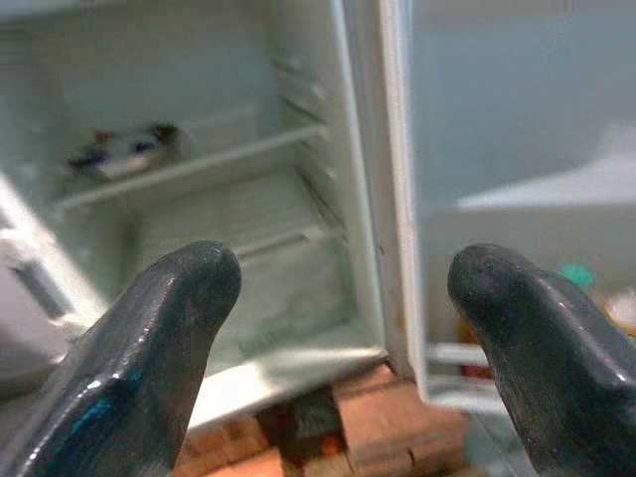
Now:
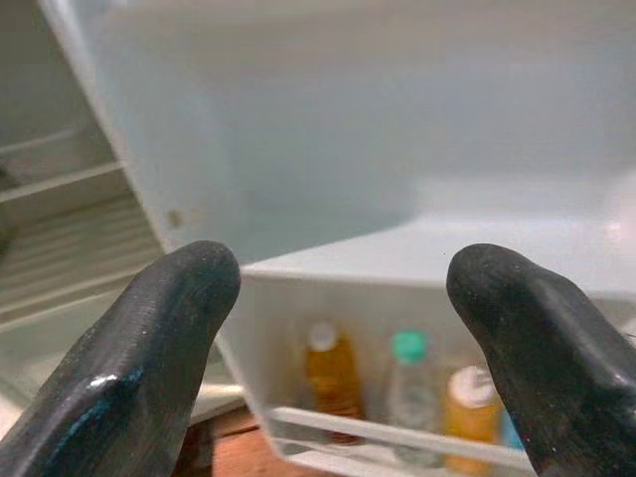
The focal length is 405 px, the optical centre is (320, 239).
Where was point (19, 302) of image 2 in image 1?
hidden
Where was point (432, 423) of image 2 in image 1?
hidden
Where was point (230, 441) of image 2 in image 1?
[348, 402]
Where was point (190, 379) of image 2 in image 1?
on the gripper
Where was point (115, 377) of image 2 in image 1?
on the gripper
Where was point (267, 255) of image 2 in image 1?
[475, 192]
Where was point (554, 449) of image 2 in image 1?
on the gripper
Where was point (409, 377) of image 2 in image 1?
hidden
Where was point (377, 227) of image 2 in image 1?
[561, 168]
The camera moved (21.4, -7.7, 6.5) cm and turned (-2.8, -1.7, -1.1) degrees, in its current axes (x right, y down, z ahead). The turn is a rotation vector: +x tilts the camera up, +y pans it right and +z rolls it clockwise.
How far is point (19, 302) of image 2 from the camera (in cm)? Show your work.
Same point in image 1: hidden, so can't triangulate
Depth ≈ 54.4 cm
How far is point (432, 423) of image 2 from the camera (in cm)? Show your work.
Same point in image 1: hidden, so can't triangulate
Depth ≈ 42.4 cm
